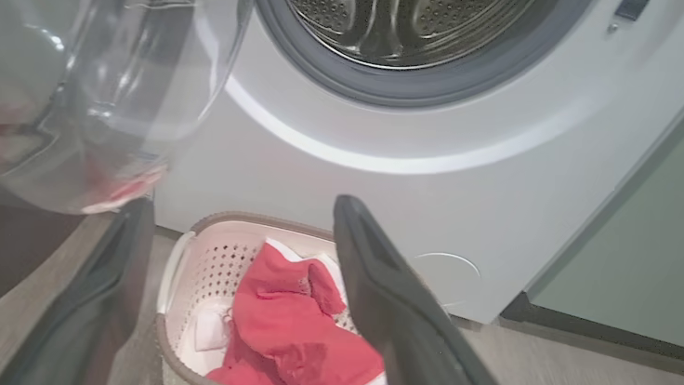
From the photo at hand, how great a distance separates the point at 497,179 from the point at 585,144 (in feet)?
0.309

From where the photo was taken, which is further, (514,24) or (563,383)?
(563,383)

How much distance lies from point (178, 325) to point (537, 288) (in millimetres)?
510

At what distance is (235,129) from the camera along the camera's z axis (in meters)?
0.556

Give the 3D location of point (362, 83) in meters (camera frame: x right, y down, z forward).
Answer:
(0.023, -0.127, 0.539)

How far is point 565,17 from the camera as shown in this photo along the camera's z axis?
48.0cm

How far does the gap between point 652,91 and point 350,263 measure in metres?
0.525

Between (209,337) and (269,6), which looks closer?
(269,6)

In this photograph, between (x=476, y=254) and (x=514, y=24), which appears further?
(x=476, y=254)

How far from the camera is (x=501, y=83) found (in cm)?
52.7

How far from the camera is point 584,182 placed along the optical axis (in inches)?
22.65

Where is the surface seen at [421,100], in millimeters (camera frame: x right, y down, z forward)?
(88, -105, 543)

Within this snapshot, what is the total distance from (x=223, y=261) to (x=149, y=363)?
0.157 m

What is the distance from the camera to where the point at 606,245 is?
25.59 inches

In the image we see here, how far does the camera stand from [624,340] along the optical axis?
0.806 meters

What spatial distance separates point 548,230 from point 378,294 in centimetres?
59.7

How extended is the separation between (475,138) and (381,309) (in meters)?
0.512

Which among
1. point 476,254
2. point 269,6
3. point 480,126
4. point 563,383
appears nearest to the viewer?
point 269,6

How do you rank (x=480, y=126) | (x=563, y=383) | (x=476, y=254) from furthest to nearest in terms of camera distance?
(x=563, y=383) > (x=476, y=254) > (x=480, y=126)

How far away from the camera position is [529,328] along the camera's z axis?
82.4 cm

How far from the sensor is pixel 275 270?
0.577m

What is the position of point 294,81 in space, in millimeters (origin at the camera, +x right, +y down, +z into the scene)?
(-57, -132, 535)

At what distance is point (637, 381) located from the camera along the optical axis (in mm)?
814
